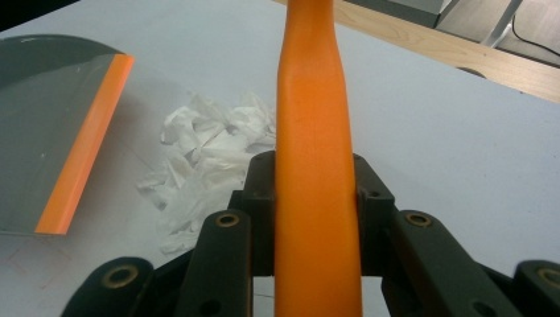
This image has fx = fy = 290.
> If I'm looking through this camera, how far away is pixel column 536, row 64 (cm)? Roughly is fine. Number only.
35
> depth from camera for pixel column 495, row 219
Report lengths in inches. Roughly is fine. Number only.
8
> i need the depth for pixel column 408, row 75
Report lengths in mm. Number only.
316
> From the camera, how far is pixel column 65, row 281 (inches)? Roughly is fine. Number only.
8
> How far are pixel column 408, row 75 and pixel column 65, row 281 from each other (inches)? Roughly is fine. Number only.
14
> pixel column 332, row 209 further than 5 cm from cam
yes
